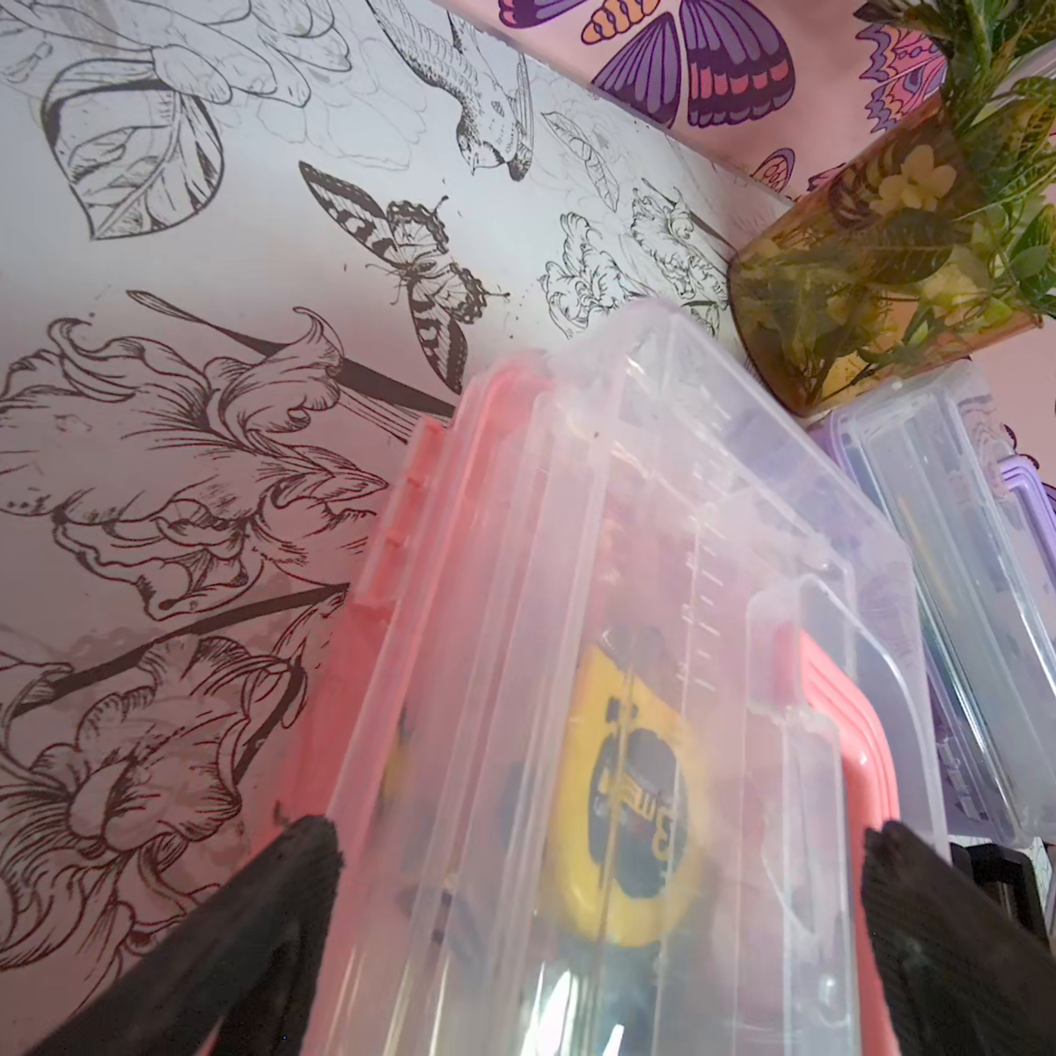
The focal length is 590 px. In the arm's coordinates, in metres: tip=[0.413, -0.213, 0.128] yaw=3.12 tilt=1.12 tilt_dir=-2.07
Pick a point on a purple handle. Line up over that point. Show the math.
Purple handle: pixel (1016, 467)
Where the gripper would land: (332, 843)
Error right in the image ≈ 0.335 m
Error up in the image ≈ 0.192 m
Image right, in the arm's axes = (cos(yaw), sin(yaw)) = (cos(3.12), sin(3.12)) = (-1.000, 0.022)
Image up, in the arm's axes = (-sin(yaw), cos(yaw)) = (-0.022, -1.000)
Move = error right · image right + error up · image up = 0.335 · (-1.000, 0.022) + 0.192 · (-0.022, -1.000) = (-0.339, -0.185) m
New position = tip + move = (0.413, -0.213) + (-0.339, -0.185) = (0.074, -0.398) m
Length of the move = √((-0.339)² + (-0.185)²) = 0.386 m
Lined up before the move (within 0.02 m)? 0.386 ≥ 0.02, so no
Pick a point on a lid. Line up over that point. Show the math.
Lid: pixel (923, 445)
Where the gripper would land: (332, 843)
Error right in the image ≈ 0.252 m
Error up in the image ≈ 0.184 m
Image right, in the arm's axes = (cos(yaw), sin(yaw)) = (cos(3.12), sin(3.12)) = (-1.000, 0.022)
Image up, in the arm's axes = (-sin(yaw), cos(yaw)) = (-0.022, -1.000)
Move = error right · image right + error up · image up = 0.252 · (-1.000, 0.022) + 0.184 · (-0.022, -1.000) = (-0.256, -0.178) m
New position = tip + move = (0.413, -0.213) + (-0.256, -0.178) = (0.157, -0.391) m
Length of the move = √((-0.256)² + (-0.178)²) = 0.312 m
Lined up before the move (within 0.02 m)? 0.312 ≥ 0.02, so no
